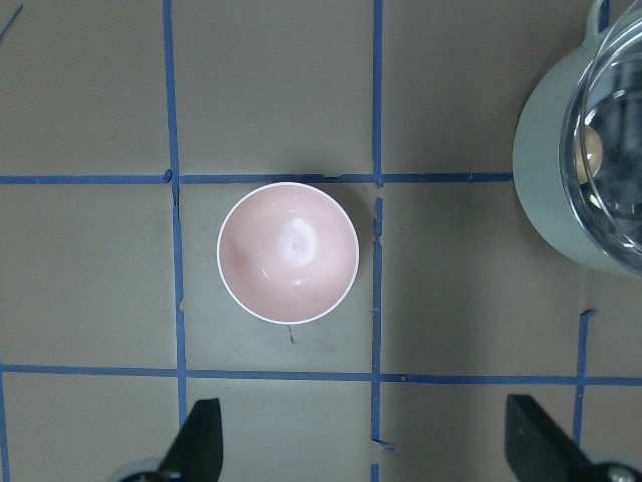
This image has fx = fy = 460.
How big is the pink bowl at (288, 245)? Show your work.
Actual size: about 14.7 cm
Edges: (217, 253), (358, 253)
Size in pixels = 358 - 217 = 141 px
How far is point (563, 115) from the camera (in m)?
0.401
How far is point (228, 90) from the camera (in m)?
0.534
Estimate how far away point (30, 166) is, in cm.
55.5
